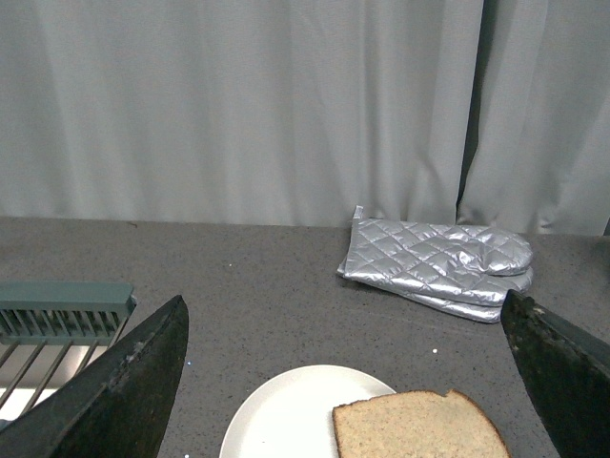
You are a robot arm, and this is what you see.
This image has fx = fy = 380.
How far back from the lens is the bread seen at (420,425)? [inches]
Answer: 12.9in.
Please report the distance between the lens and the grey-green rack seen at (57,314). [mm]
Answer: 461mm.
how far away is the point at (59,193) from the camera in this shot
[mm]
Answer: 627mm.
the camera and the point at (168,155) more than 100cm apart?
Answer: Nope.
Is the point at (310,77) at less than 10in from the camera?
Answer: Nope.
